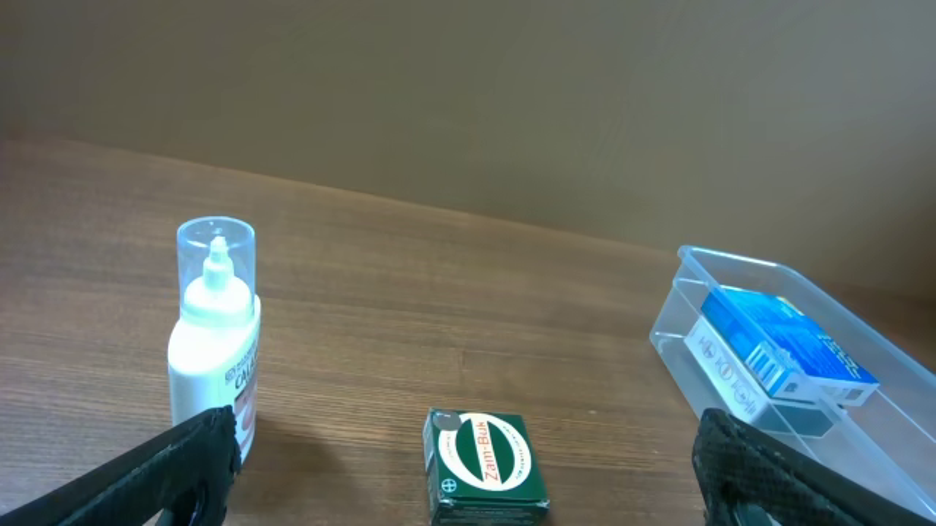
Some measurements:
How far is the container near (853, 444) laterally from where the fingertips are?
Answer:
22.2 cm right
vertical distance from gripper axis to the container near (853, 444) (tool frame)?
Answer:
14.1 cm down
For the gripper to line up with the small green Zam-Buk box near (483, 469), what vertical move in the gripper frame is needed?
Answer:
14.4 cm down
In the left-right direction, how far is the small green Zam-Buk box from the fingers?
Answer:
0.8 cm right
I need the approach-axis distance from the fingertips to the container near (853, 444).
Answer:
12.8 cm
gripper pushed 5 cm where it points... still short of the small green Zam-Buk box? Write 1 for yes and 0 for no.
Answer:
1
